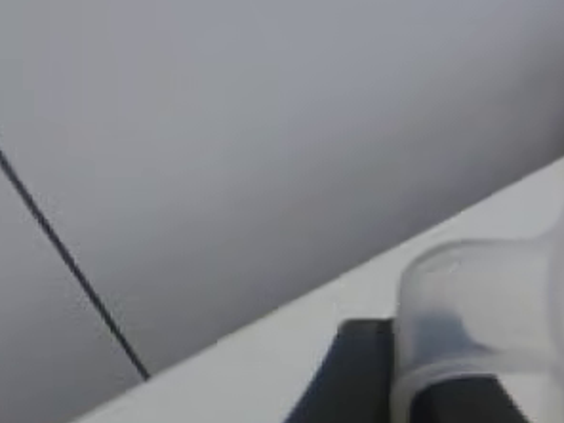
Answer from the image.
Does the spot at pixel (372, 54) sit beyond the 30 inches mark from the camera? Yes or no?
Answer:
no
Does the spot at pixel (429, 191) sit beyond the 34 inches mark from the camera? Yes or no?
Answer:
no
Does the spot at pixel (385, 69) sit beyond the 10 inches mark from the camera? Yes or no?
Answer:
yes
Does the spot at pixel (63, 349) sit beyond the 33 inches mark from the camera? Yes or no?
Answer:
no
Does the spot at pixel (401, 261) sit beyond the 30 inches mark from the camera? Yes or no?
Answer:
no
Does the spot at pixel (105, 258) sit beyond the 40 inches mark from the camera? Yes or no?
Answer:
no
